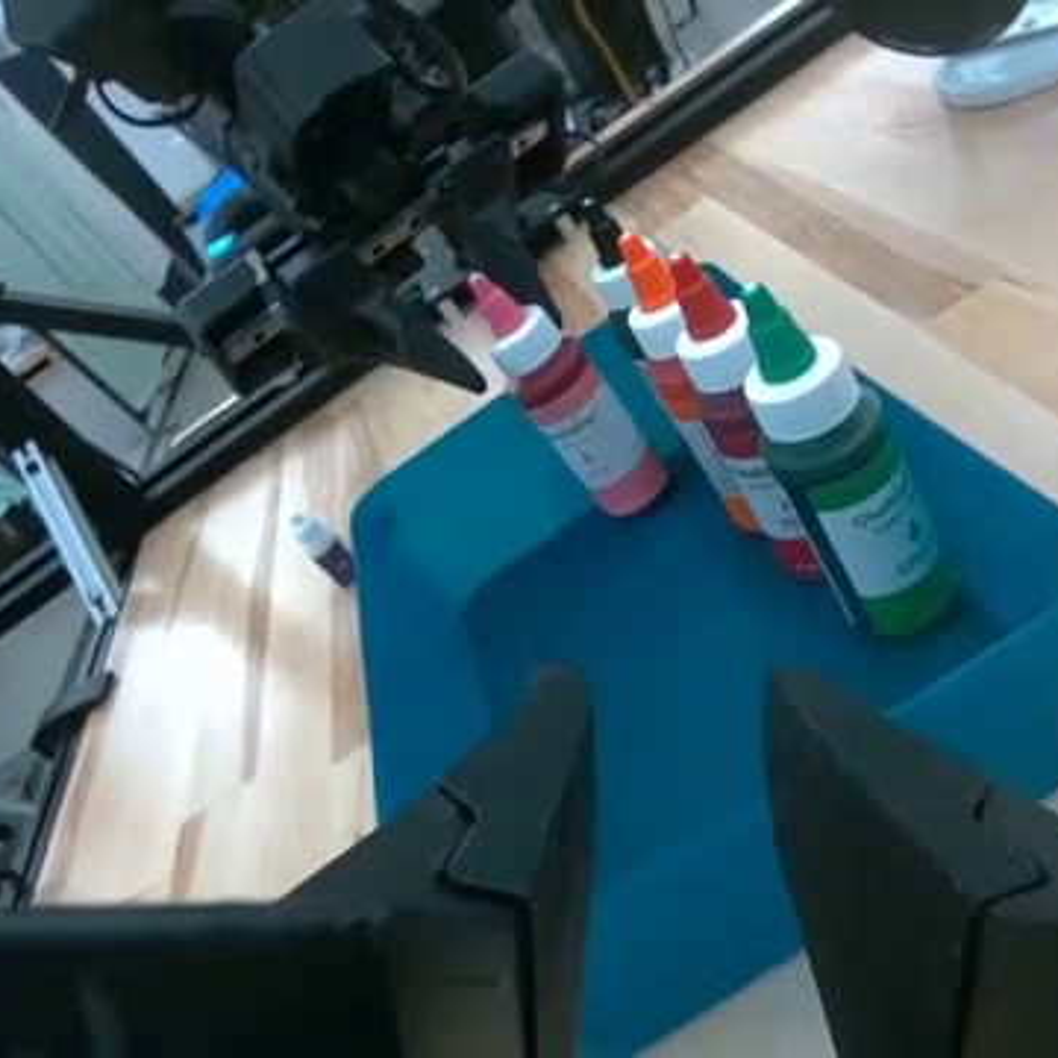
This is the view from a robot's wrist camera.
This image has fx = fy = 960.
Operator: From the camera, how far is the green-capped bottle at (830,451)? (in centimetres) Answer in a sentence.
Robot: The range from the camera to the green-capped bottle at (830,451) is 24.6 cm.
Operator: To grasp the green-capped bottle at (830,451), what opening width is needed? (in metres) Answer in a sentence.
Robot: Width-wise, the green-capped bottle at (830,451) comes in at 0.031 m.
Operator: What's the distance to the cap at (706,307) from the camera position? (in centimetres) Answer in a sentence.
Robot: Measured from the camera, the cap at (706,307) is 27.7 cm away.
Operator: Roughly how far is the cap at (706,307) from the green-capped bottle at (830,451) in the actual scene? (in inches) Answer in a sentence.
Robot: The actual distance between the cap at (706,307) and the green-capped bottle at (830,451) is close to 2.4 in.
